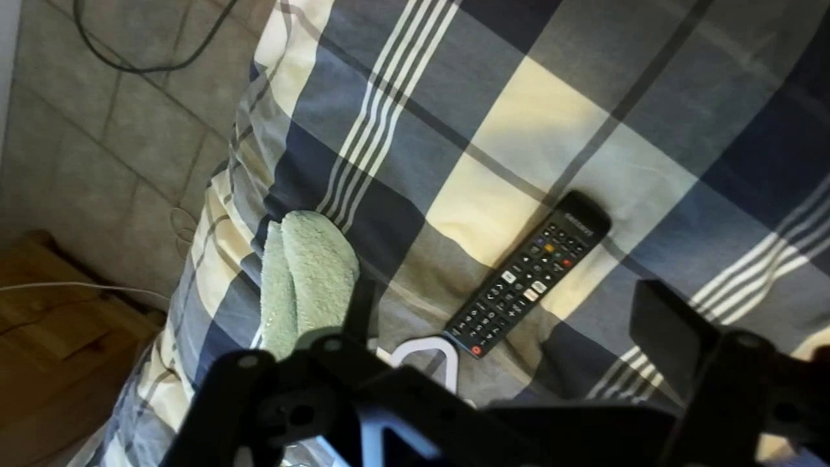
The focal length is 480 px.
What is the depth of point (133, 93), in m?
1.404
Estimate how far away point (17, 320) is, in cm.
146.3
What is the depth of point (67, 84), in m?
1.476
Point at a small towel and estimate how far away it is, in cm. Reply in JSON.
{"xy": [317, 273], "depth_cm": 43.5}
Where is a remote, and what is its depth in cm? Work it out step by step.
Location: (532, 276)
Opposite edges: (459, 347), (596, 204)
Span in pixels = sqrt((596 - 459)**2 + (347 - 204)**2) = 198 px
Actual span ~ 17.4 cm
Depth = focal length * actual span / span in pixels = 480 * 17.4 / 198 = 42.2 cm
